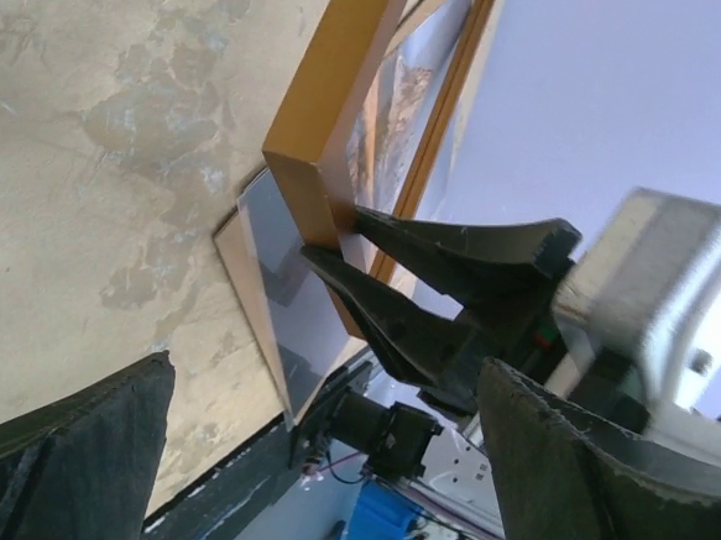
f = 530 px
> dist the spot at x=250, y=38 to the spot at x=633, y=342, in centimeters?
24.7 cm
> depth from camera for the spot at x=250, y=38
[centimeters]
28.2 cm
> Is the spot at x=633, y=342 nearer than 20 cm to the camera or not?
yes
